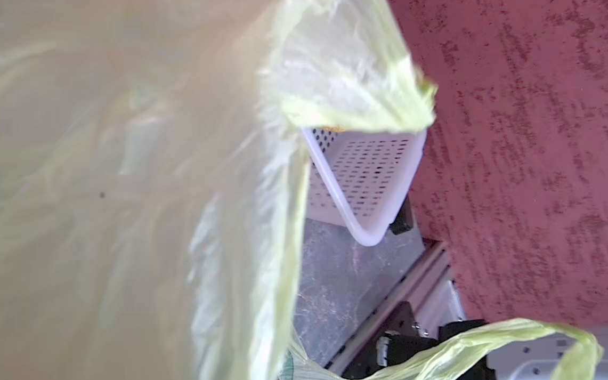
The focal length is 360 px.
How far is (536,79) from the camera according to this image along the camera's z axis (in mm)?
649

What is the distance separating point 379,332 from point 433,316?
0.195 m

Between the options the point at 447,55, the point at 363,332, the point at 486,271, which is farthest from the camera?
the point at 486,271

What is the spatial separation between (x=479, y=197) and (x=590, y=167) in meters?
0.149

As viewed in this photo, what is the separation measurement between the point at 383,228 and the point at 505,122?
16.57 inches

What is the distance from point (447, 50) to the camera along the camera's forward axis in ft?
2.291

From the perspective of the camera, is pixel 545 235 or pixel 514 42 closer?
pixel 514 42

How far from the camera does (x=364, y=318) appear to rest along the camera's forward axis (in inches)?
20.75

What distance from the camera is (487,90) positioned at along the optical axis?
684mm

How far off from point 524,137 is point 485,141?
5.2 cm

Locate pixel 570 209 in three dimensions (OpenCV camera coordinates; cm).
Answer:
(40.0, 2.5, 67.5)

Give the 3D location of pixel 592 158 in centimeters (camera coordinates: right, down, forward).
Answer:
(41.2, -4.8, 64.5)

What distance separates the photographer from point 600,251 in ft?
2.200

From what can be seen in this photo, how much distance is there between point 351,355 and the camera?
1.589 ft

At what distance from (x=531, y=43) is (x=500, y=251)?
329mm

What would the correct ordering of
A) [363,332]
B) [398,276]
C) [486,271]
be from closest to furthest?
[363,332] → [398,276] → [486,271]

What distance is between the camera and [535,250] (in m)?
0.715

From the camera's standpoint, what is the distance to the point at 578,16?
23.89 inches

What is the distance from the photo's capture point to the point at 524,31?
0.639m

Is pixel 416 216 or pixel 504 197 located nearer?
pixel 504 197

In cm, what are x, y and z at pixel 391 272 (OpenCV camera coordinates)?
(12.6, 11.8, 61.2)

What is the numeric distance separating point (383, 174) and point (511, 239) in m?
0.387

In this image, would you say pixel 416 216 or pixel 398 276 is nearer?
pixel 398 276
